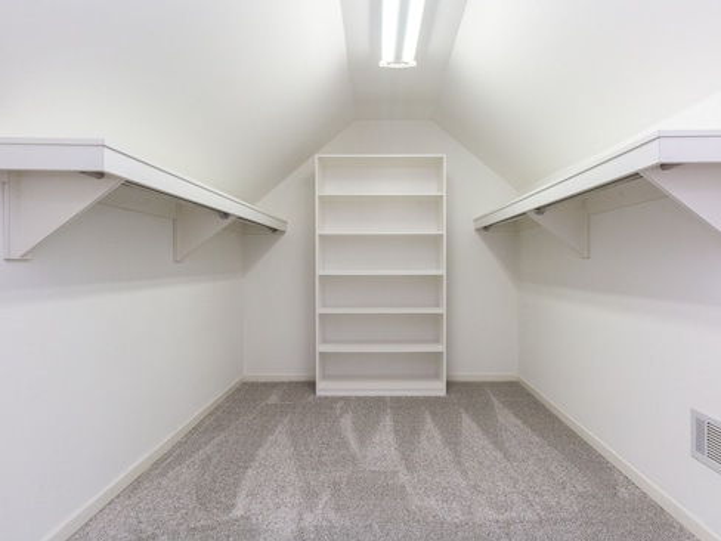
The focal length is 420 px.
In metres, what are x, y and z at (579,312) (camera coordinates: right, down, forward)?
(1.33, 0.25, 2.51)

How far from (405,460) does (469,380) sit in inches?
62.3

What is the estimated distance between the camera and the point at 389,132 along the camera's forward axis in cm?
366

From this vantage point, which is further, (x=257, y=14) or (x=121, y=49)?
(x=257, y=14)

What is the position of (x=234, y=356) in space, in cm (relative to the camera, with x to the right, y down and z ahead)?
(-102, 70, 351)

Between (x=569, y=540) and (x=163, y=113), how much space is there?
231cm

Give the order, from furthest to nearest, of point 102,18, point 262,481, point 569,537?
point 262,481 → point 569,537 → point 102,18

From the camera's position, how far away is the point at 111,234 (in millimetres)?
1946

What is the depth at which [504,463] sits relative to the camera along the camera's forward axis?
2.15 m

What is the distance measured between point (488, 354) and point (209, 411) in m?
2.25

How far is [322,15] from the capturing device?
6.60 feet

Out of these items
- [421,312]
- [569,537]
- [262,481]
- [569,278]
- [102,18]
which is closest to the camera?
[102,18]

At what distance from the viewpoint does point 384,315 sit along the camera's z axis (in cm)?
362

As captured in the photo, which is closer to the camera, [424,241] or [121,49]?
[121,49]

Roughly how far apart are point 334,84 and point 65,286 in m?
1.93

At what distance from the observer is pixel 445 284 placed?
128 inches

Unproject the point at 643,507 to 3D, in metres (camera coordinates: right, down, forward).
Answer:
(1.17, 0.97, 1.73)

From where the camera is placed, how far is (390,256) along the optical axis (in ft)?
11.9

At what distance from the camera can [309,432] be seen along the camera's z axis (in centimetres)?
260

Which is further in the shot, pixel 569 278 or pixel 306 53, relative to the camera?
pixel 569 278

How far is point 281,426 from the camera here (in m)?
2.70

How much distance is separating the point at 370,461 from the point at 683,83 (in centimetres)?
212

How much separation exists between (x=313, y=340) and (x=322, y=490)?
182cm
